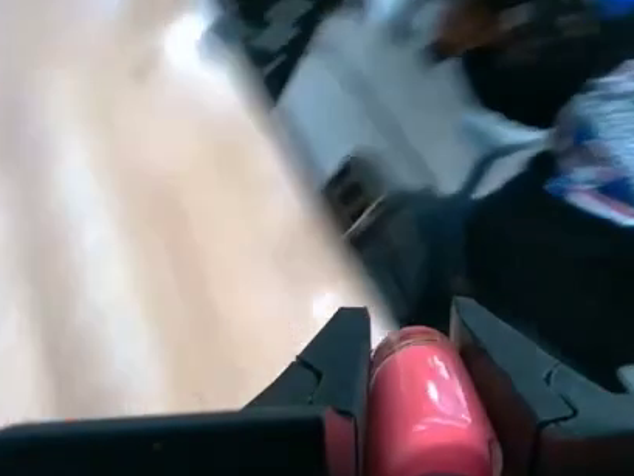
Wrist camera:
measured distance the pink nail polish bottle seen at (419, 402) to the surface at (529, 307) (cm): 69.1
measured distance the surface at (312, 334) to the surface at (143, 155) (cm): 14.2
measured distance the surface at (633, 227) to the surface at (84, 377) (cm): 61.4
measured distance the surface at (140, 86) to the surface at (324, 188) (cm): 14.0
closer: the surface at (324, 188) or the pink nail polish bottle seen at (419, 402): pink nail polish bottle seen at (419, 402)
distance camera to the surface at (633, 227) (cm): 58.1
